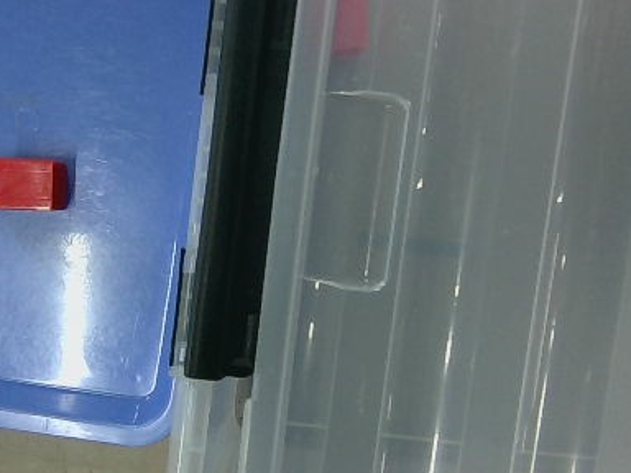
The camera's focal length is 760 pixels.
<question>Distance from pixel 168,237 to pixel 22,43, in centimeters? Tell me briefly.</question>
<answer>approx 15.5 centimetres</answer>
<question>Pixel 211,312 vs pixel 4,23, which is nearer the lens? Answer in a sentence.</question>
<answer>The nearer one is pixel 211,312.</answer>
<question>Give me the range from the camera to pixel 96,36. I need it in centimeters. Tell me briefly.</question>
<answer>About 48.0 centimetres from the camera.</answer>
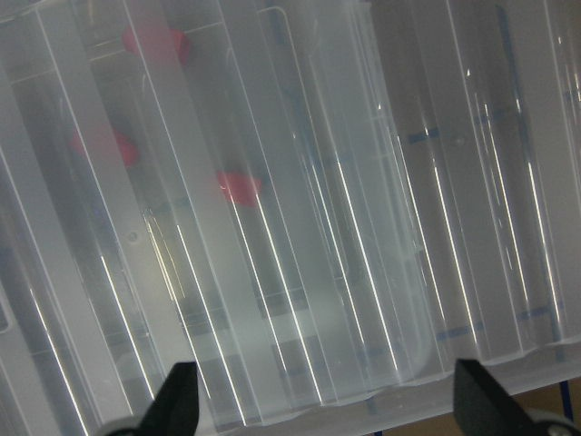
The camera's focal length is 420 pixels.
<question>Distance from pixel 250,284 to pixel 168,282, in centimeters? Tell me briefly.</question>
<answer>approx 6.4 centimetres</answer>
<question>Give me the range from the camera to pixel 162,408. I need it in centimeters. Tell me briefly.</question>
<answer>About 11.4 centimetres from the camera.</answer>
